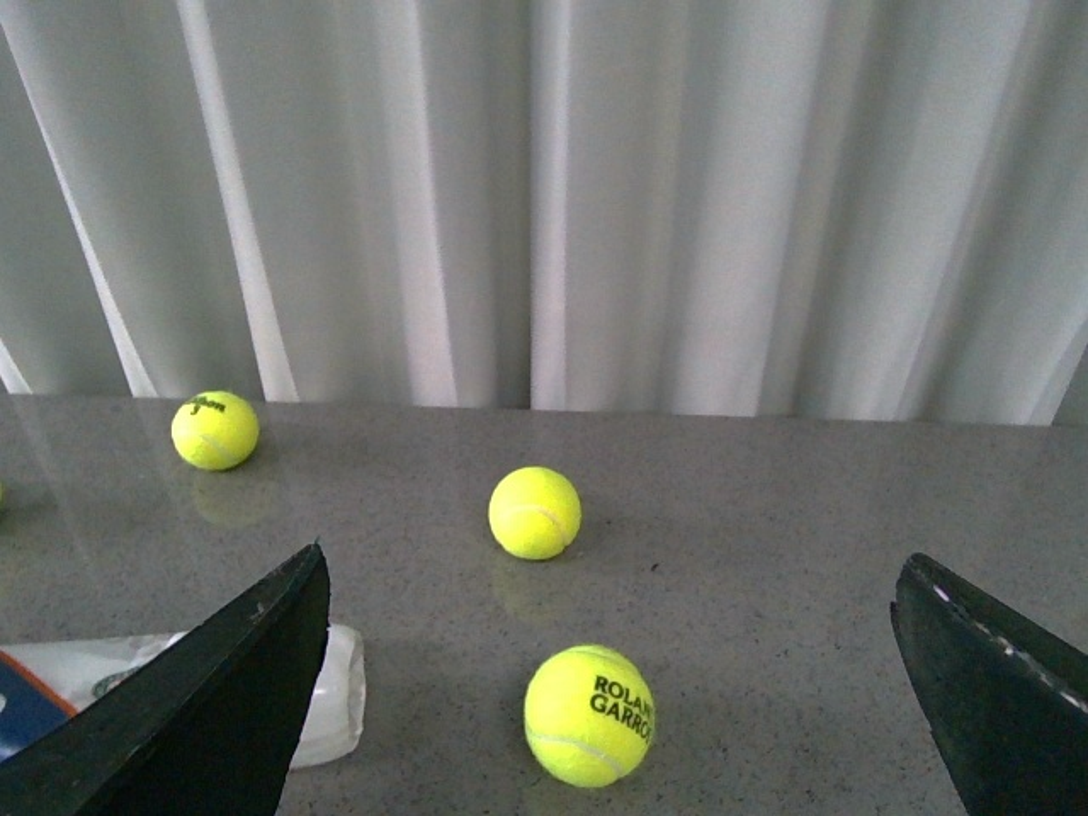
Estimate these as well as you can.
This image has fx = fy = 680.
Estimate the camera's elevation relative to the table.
about 34 cm
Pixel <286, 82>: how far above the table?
about 31 cm
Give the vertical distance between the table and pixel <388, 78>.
about 32 cm
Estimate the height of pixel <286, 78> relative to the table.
about 32 cm
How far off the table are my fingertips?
about 27 cm
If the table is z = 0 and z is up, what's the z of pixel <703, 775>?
about 0 cm
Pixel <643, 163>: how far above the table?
about 25 cm
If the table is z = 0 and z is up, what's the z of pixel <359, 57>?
about 33 cm
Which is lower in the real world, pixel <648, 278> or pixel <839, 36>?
pixel <648, 278>
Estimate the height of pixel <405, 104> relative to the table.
about 30 cm
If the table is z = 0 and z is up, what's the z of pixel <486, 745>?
about 0 cm
